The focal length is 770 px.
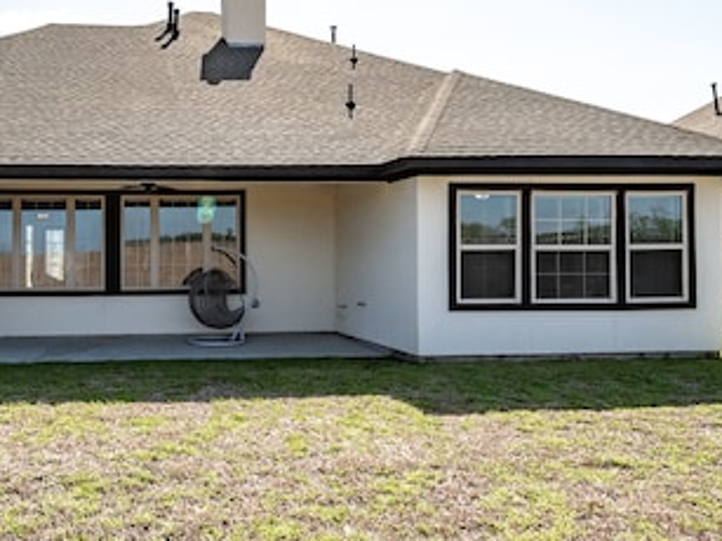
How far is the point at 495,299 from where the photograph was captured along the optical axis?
383 inches

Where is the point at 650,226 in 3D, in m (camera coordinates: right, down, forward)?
(3.43, -0.51, 10.31)

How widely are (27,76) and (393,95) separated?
5.71m

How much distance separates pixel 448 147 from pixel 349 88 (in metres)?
3.63

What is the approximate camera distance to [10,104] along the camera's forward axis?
33.7 ft

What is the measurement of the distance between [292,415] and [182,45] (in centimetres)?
912

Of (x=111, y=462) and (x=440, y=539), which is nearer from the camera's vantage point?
(x=440, y=539)

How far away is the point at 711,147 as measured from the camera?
406 inches

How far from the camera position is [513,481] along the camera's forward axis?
4560mm

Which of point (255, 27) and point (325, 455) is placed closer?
point (325, 455)

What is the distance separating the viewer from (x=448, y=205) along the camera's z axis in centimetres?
953

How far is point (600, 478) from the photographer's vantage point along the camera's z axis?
185 inches

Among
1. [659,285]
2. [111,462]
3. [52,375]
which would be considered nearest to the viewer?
[111,462]

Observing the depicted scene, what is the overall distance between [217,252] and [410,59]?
16.7 feet

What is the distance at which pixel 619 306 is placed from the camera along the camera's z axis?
10.2 metres

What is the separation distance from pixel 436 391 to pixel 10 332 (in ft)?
22.0

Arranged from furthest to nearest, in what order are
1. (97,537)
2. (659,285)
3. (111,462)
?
1. (659,285)
2. (111,462)
3. (97,537)

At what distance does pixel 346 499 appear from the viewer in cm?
406

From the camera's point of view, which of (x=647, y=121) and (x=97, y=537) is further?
(x=647, y=121)

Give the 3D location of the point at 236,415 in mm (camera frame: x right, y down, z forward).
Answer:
(-1016, 1174, 6104)

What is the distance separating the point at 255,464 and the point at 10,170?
568 centimetres

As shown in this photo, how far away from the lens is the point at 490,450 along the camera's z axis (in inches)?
207

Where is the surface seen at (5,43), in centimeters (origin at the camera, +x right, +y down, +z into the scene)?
(-598, -387, 1220)
